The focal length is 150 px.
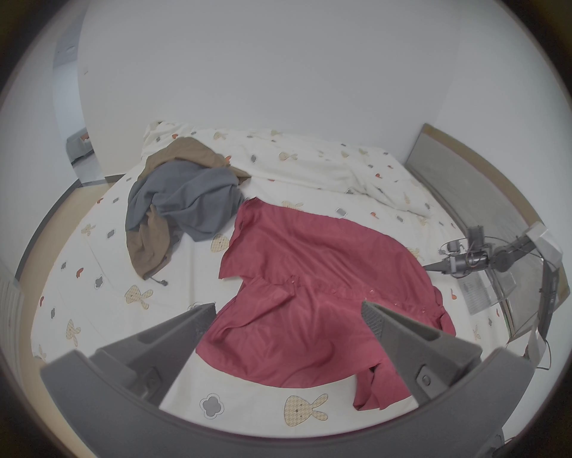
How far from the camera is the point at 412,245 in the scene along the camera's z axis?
46.9 cm

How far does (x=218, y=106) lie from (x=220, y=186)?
0.820 metres

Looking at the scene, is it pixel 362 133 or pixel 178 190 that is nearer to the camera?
pixel 178 190

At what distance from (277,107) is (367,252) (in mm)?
971

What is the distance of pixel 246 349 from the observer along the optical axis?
0.232 metres

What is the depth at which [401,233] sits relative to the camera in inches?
19.84

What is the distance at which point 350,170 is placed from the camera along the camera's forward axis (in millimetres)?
605

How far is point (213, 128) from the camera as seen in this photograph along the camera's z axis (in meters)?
0.870

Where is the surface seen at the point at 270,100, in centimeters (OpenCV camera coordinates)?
(-9.5, -79.7, 77.8)

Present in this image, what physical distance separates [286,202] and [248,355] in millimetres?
449

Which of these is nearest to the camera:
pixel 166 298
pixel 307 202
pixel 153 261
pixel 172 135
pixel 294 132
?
pixel 166 298

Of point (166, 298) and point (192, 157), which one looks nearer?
point (166, 298)

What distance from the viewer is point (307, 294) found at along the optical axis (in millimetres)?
305

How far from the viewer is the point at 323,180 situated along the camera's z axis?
0.623m

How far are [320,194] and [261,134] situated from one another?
0.591 m

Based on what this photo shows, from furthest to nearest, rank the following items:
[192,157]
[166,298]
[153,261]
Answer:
1. [192,157]
2. [153,261]
3. [166,298]

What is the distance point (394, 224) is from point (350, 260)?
0.328m

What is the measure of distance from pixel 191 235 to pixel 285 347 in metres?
0.345

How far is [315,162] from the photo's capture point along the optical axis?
24.43 inches

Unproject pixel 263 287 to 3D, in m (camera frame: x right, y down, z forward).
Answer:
(-0.043, 0.112, 0.292)

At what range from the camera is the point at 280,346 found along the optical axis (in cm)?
24.1

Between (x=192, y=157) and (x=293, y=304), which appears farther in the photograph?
(x=192, y=157)

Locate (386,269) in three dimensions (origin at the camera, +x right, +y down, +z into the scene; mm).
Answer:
(258, 101, 348)
